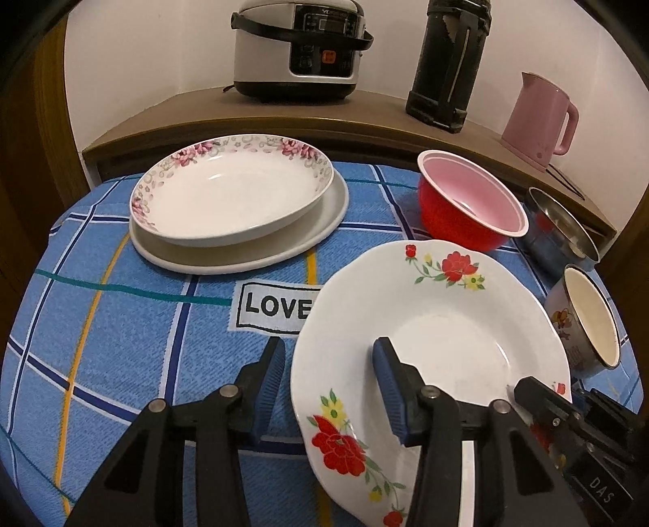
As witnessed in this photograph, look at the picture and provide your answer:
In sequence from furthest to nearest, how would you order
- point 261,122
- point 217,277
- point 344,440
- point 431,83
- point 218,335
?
point 431,83 > point 261,122 > point 217,277 > point 218,335 > point 344,440

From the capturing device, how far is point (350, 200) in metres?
0.221

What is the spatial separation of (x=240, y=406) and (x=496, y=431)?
0.272 ft

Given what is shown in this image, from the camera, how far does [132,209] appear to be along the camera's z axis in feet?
0.449

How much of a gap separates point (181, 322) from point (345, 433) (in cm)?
10.7

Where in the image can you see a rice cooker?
(300, 45)

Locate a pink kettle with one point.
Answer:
(540, 118)

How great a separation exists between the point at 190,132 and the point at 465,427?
1.218 ft

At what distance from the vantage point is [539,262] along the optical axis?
204 millimetres

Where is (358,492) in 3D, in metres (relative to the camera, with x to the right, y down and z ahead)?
(0.012, 0.079, 0.066)

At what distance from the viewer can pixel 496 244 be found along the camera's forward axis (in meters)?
0.162

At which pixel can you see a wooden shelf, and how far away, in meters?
(195, 118), 0.249 meters

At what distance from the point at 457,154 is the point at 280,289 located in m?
0.317

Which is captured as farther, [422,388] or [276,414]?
[276,414]

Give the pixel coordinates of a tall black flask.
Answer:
(446, 61)

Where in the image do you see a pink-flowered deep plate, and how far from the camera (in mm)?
[231, 195], 204 mm

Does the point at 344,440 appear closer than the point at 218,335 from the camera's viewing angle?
Yes

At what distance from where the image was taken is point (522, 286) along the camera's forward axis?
138 millimetres

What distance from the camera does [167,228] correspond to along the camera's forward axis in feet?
0.548

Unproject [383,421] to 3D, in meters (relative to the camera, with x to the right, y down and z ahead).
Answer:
(0.027, 0.067, 0.102)

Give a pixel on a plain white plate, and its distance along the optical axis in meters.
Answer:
(243, 256), 0.150 meters

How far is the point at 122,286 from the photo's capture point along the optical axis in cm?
13.3

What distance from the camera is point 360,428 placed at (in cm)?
9.4
